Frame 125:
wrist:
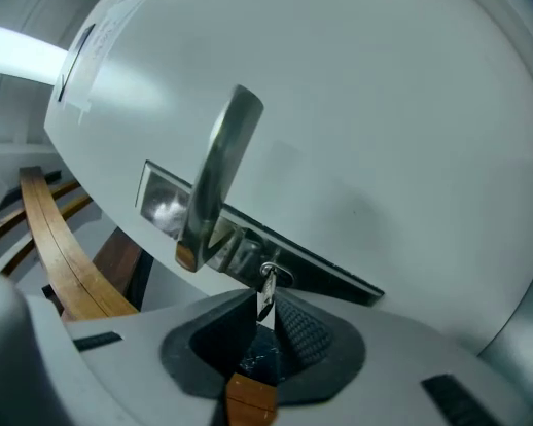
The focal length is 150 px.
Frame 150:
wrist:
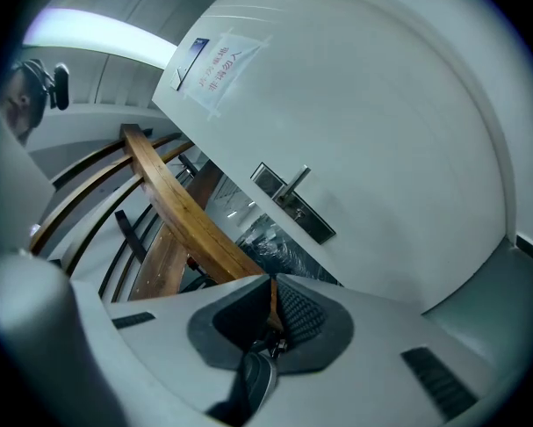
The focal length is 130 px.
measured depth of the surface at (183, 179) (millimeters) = 2967
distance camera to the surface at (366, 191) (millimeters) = 330
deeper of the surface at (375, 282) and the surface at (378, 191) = surface at (375, 282)
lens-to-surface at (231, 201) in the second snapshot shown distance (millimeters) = 3455
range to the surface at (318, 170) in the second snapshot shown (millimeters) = 367
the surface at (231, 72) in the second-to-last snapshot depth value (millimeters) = 126
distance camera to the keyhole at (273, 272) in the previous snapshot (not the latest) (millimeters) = 153
